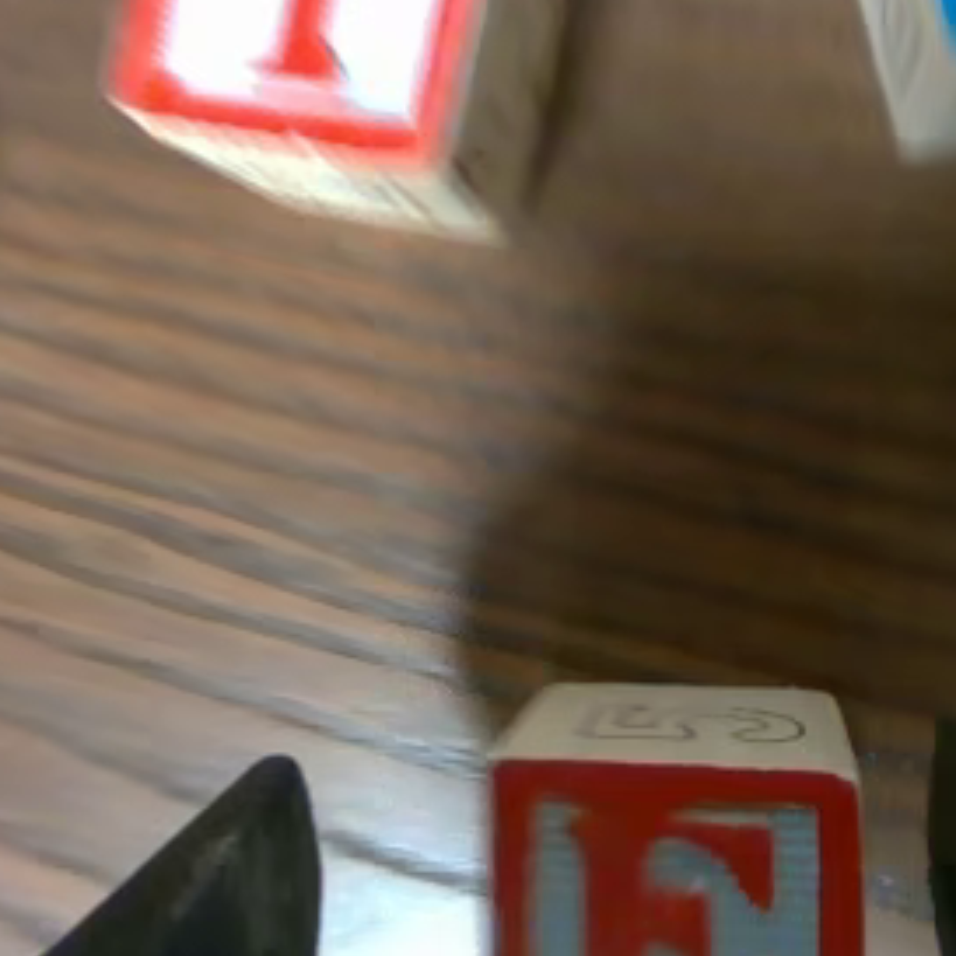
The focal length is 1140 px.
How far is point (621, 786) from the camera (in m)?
0.09
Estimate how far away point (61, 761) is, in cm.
12.9
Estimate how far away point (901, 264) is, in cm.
11.8
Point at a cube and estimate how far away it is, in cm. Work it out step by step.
Pixel: (674, 793)
Endpoints: (495, 873), (859, 873)
Apparent size = 859 - 495 = 364 px
Actual size ~ 2.8 cm
Distance from the camera = focal length * actual size / apparent size = 1140 * 2.8 / 364 = 8.8 cm
